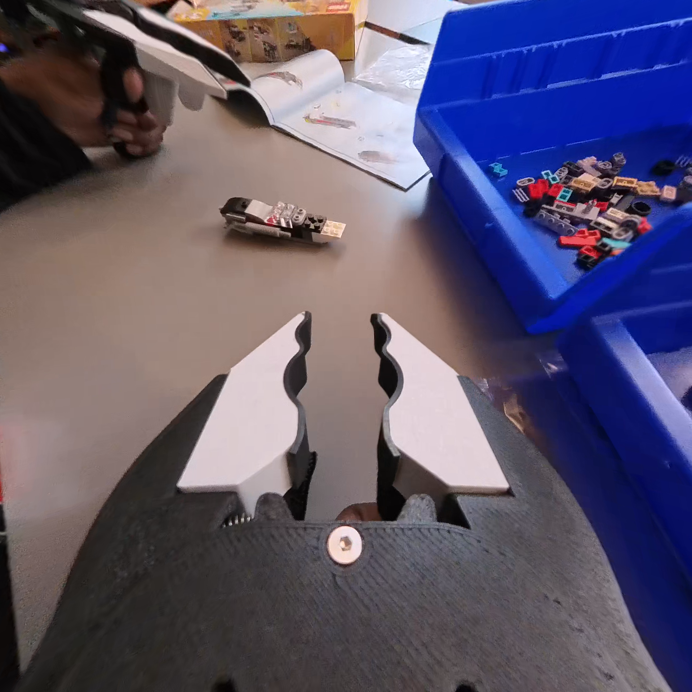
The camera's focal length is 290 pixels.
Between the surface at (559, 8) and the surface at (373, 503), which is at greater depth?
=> It would be the surface at (559, 8).
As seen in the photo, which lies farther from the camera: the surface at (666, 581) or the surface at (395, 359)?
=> The surface at (666, 581), by depth.
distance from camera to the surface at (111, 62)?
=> Its depth is about 233 mm.
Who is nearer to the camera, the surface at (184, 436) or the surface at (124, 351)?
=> The closer one is the surface at (184, 436).
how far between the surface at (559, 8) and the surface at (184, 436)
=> It comes to 341 mm.
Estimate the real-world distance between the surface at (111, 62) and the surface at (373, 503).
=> It's about 378 mm.
